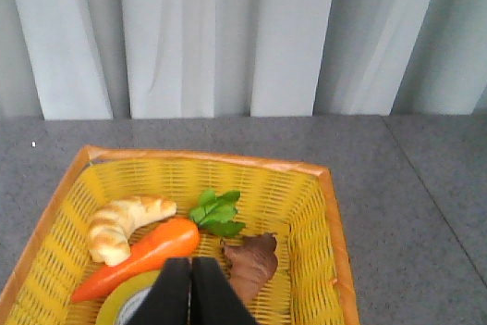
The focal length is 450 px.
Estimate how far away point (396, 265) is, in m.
0.495
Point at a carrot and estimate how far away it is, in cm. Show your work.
Position in the image: (176, 237)
Edges: (80, 285), (197, 229)
Span in the image = sqrt((197 - 80)**2 + (285 - 229)**2) = 130 px
True span ~ 12.8 cm
Depth = focal length * true span / span in the image = 450 * 12.8 / 130 = 44.3 cm
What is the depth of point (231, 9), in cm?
58.8
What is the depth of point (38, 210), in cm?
54.5
